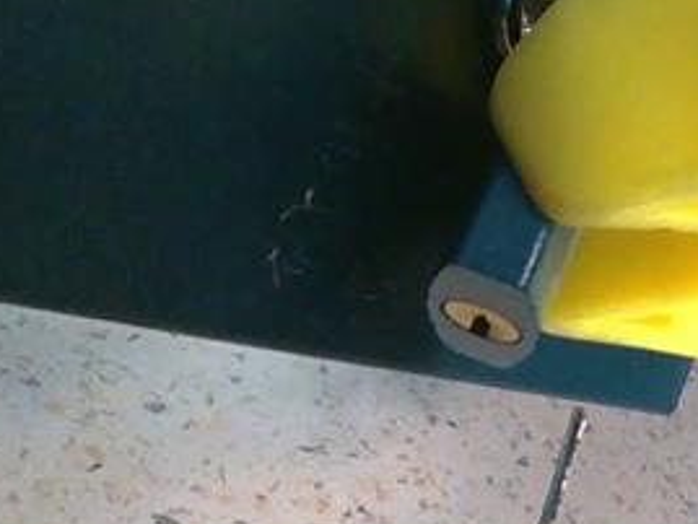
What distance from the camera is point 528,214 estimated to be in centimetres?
8.9

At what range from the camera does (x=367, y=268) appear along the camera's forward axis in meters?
0.099

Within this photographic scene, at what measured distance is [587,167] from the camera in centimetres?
8.4

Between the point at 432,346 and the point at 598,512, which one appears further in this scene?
the point at 598,512

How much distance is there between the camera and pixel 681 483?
272 millimetres

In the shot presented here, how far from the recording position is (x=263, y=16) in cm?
8.4

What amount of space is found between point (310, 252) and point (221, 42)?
0.069ft

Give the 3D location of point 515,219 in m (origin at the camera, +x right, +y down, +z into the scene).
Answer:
(0.015, -0.004, 0.089)

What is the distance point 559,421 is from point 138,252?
7.97 inches

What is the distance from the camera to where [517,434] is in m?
0.253

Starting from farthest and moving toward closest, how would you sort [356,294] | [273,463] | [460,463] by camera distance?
[460,463]
[273,463]
[356,294]

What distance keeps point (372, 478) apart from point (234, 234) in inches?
5.47

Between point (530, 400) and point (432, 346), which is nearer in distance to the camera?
point (432, 346)

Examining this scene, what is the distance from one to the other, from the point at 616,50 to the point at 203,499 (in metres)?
0.135

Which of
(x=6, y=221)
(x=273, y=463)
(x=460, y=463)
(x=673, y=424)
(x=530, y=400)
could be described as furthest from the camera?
(x=673, y=424)

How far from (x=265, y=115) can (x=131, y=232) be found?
0.050 ft

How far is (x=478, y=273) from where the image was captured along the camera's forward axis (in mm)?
87

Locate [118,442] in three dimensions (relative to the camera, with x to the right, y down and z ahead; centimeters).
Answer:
(-4.2, 3.4, 19.3)

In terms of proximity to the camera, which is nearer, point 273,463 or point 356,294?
point 356,294

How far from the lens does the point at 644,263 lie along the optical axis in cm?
10.3

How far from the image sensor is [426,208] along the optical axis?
103 mm

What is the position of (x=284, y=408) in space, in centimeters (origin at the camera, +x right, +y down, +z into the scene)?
(-1.4, 3.2, 22.0)
